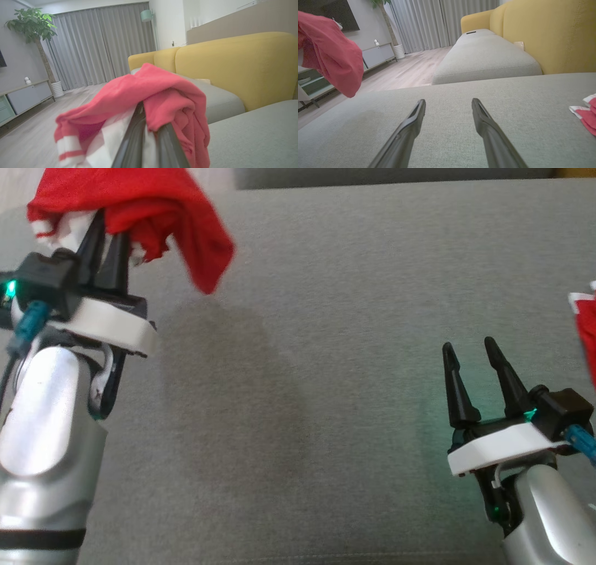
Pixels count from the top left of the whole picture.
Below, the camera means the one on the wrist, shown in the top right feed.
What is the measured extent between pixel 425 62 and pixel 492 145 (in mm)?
2441

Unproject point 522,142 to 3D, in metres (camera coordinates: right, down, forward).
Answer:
(0.110, 0.073, 0.165)

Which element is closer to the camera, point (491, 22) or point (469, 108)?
point (469, 108)

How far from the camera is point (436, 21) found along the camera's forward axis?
333.2 centimetres

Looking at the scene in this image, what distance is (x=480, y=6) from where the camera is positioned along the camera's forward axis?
293.6 centimetres

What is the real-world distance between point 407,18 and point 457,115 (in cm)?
412.1

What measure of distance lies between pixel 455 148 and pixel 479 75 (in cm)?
44.8

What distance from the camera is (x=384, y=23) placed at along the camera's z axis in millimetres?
3086

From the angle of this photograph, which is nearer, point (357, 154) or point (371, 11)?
point (357, 154)

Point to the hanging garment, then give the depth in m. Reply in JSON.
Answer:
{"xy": [333, 58], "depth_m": 0.218}

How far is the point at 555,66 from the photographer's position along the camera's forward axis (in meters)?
0.469

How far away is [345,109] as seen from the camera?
40.1cm

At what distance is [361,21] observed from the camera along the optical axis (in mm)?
2447

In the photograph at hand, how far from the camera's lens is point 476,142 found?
0.590ft

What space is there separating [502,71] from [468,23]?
2395mm

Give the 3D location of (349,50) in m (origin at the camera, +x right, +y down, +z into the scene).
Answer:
(-0.224, -0.099, 0.254)

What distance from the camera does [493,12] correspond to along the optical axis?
6.144 feet

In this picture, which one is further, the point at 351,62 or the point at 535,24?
the point at 535,24
